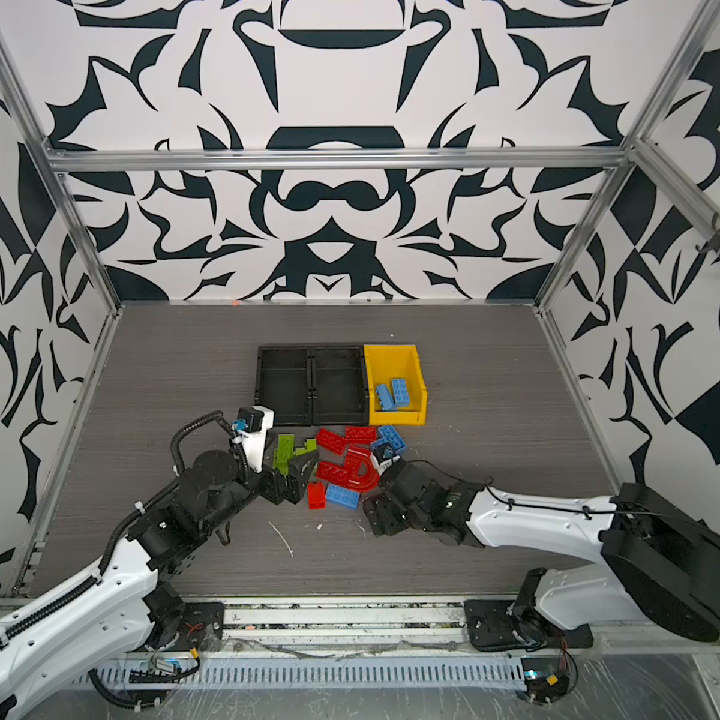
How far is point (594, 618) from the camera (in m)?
0.574
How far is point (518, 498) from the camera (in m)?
0.579
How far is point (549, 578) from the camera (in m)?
0.653
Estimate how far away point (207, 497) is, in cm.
57.6
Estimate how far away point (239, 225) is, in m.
1.115
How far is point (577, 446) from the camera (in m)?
0.987
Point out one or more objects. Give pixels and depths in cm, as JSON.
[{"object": "red lego brick", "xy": [326, 439], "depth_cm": 95.7}]
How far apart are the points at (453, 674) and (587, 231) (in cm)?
97.8
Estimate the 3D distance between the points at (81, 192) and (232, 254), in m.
0.361
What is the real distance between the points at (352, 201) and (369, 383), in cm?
42.7
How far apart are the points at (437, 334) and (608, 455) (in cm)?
47.1
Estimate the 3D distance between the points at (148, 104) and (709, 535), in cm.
106.4
